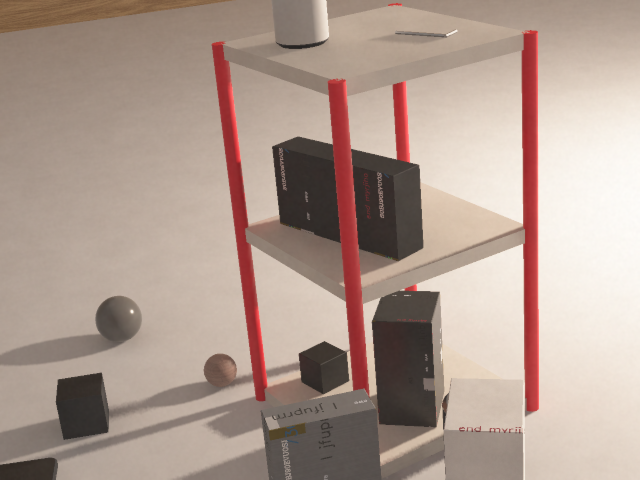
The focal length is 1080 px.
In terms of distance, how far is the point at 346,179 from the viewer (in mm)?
956

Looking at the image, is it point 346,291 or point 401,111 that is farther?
point 401,111

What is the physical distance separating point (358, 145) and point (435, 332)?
99.5 centimetres

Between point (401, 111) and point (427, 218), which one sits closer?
point (427, 218)

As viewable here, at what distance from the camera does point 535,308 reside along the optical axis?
1142mm

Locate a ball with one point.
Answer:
(118, 318)

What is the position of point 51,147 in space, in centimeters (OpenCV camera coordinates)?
(-55.8, -19.2, 223.9)

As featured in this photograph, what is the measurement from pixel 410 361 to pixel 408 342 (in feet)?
0.074

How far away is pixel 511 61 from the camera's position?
8.405ft

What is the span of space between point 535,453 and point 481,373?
0.481 ft

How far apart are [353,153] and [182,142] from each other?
45.24 inches

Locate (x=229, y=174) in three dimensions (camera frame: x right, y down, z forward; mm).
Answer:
(-96, -70, 1149)

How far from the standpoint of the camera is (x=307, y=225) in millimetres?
1143

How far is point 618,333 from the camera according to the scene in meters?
1.335

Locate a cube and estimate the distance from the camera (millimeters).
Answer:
(82,406), 1206 millimeters

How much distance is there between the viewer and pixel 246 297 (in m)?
1.206

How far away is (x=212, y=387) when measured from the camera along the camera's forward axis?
1.297 meters

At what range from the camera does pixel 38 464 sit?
1.164 m

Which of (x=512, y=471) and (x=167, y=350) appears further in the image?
(x=167, y=350)
